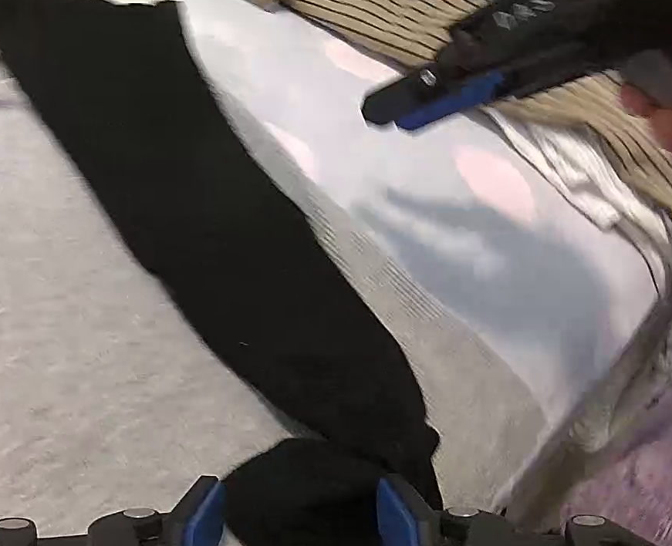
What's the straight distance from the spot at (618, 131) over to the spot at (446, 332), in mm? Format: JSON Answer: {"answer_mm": 262}
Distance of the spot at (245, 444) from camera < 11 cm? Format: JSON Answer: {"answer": false}
